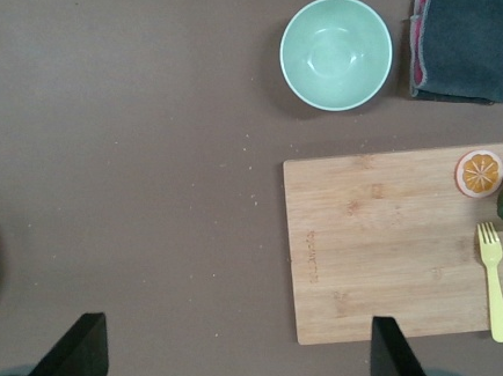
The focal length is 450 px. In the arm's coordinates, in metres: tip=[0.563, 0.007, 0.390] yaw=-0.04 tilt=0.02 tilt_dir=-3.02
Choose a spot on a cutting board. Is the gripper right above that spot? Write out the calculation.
Cutting board: pixel (384, 243)
Going straight down, the gripper lands at: (268, 174)
Offset right in the picture ≈ 0.140 m
Offset up in the picture ≈ -0.085 m
Picture right, in the arm's axes = (cos(yaw), sin(yaw)) = (cos(-0.04), sin(-0.04)) = (0.999, -0.040)
Picture up, in the arm's axes = (-sin(yaw), cos(yaw)) = (0.040, 0.999)
Move = offset right × picture right + offset up × picture up = 0.140 × (0.999, -0.040) + (-0.085) × (0.040, 0.999) = (0.136, -0.091) m
Target = tip + move = (0.563, 0.007) + (0.136, -0.091) = (0.699, -0.084) m
Length of the move = √(0.136² + (-0.091)²) = 0.164 m
Lined up (within 0.02 m)? 0.164 ≥ 0.02, so no
